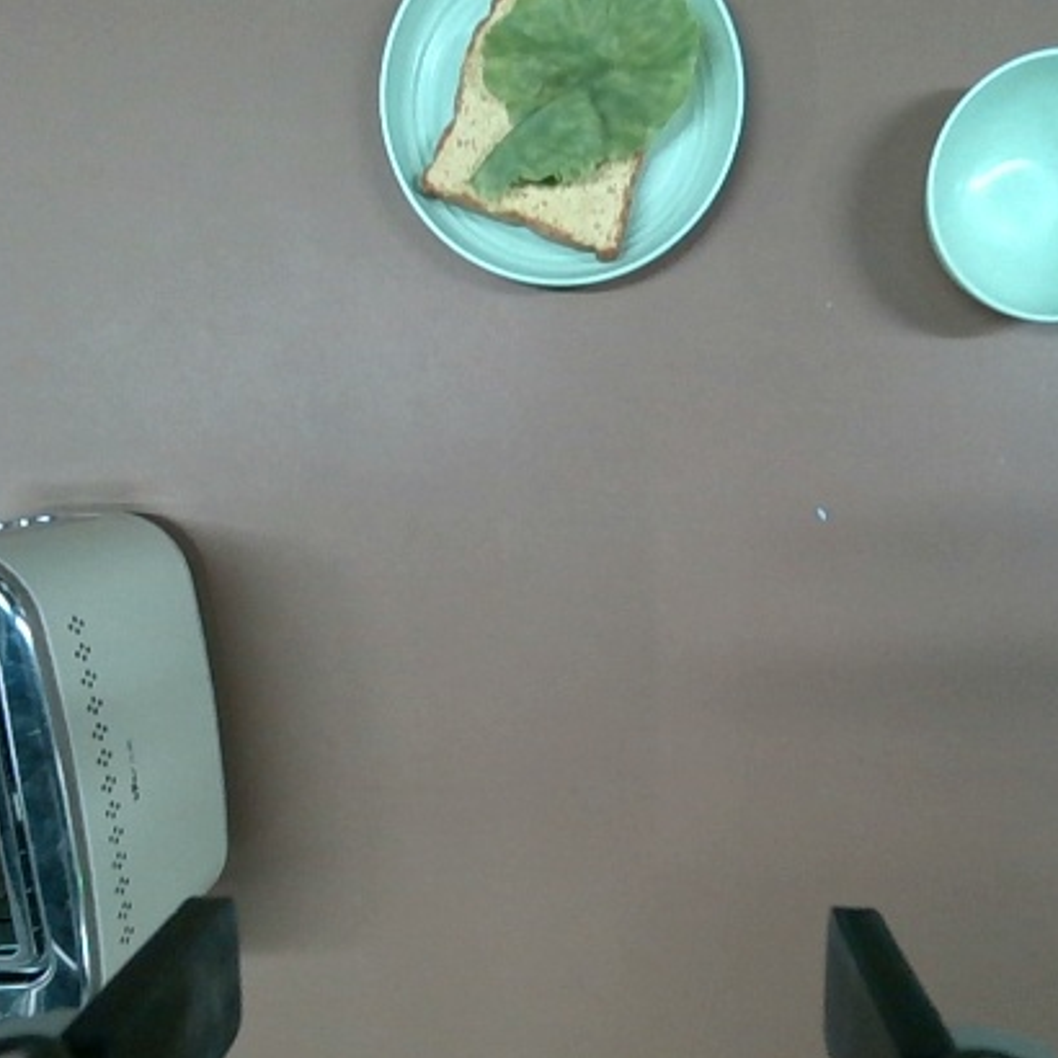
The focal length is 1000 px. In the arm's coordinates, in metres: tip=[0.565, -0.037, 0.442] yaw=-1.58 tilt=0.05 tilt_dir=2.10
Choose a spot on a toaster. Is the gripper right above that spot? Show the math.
Toaster: pixel (16, 656)
Spot straight below the gripper: (611, 603)
Gap right in the image ≈ -0.260 m
Gap up in the image ≈ 0.002 m
Image right, in the arm's axes = (cos(yaw), sin(yaw)) = (cos(-1.58), sin(-1.58)) = (-0.009, -1.000)
Image up, in the arm's axes = (-sin(yaw), cos(yaw)) = (1.000, -0.009)
Move = gap right * image right + gap up * image up = -0.260 * (-0.009, -1.000) + 0.002 * (1.000, -0.009) = (0.004, 0.260) m
Target = tip + move = (0.565, -0.037) + (0.004, 0.260) = (0.569, 0.223) m
Length of the move = sqrt(0.004^2 + 0.260^2) = 0.260 m
Lined up (within 0.02 m)? 0.260 >= 0.02, so no
